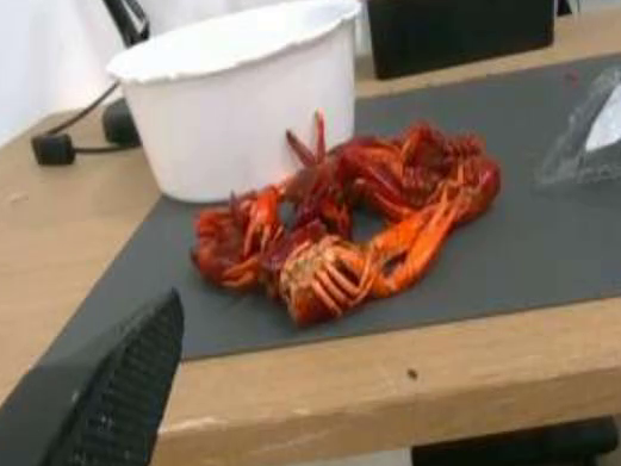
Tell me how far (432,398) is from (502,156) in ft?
0.78

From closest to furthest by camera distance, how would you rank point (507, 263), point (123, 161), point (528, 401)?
point (528, 401), point (507, 263), point (123, 161)

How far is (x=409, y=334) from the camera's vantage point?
29.3cm

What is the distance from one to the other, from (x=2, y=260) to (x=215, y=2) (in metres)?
0.47

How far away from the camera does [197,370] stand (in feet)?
1.03

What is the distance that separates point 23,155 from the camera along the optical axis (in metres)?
0.76

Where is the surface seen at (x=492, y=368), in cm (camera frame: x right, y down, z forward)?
(8.4, 4.7, 26.0)

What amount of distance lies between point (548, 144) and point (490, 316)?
0.21 metres

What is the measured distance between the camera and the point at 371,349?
292 mm

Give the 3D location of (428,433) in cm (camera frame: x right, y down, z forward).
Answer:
(5.5, 6.9, 26.2)

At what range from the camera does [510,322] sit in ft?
0.93

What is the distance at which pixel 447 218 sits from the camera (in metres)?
0.34

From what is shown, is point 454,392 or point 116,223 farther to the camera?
point 116,223

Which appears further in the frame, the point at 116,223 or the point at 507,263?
the point at 116,223

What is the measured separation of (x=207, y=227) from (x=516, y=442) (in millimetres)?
1015

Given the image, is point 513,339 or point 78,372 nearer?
point 78,372

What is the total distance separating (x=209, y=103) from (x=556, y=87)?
34.4 centimetres

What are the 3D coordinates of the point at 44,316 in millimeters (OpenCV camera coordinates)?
(-174, 41, 402)

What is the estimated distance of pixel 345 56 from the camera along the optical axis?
0.49 metres

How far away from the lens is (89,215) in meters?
0.54

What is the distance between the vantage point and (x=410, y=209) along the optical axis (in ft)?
1.25

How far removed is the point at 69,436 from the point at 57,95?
3.037 feet

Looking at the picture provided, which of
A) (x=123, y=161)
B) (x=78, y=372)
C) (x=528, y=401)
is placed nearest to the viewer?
(x=78, y=372)
